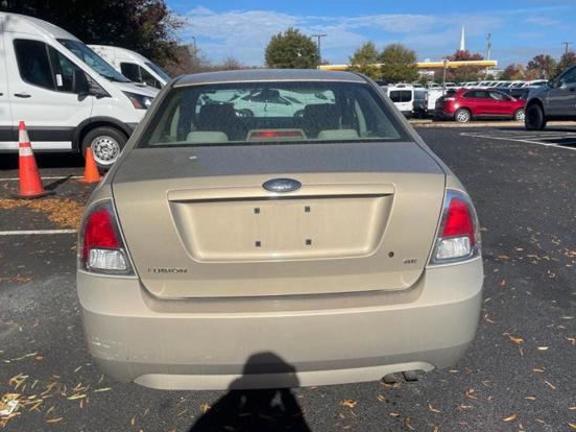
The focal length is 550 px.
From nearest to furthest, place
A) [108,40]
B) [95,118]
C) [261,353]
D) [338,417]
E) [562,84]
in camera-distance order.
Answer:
1. [261,353]
2. [338,417]
3. [95,118]
4. [562,84]
5. [108,40]

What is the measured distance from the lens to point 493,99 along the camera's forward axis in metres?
24.4

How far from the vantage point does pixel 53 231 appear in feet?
18.5

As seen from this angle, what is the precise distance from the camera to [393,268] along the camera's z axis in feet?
7.36

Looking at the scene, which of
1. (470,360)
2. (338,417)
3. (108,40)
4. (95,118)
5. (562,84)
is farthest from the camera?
(108,40)

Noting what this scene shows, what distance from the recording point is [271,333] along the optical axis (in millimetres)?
2150

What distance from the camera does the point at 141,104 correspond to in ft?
29.0

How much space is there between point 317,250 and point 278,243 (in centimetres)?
16

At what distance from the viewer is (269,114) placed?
3.25 m

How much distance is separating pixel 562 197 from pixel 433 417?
5.27 m

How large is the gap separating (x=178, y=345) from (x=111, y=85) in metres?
7.53

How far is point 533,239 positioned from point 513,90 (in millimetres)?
26542

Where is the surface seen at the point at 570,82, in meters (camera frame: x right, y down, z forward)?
(7.31, -3.45, 14.31)

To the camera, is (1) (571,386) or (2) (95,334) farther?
(1) (571,386)

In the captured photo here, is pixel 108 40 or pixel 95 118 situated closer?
pixel 95 118

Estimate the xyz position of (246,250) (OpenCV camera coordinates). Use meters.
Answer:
(-0.17, 0.14, 2.20)

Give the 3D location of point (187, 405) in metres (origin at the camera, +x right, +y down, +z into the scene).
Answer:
(-0.52, 0.97, 2.78)

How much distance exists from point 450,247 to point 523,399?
1.09m

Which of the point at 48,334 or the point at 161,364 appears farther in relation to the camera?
the point at 48,334

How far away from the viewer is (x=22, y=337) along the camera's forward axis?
3440 millimetres

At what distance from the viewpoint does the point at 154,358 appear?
7.14 feet

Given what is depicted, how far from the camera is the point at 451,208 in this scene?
231 centimetres

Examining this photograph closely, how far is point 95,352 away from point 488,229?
14.6 ft
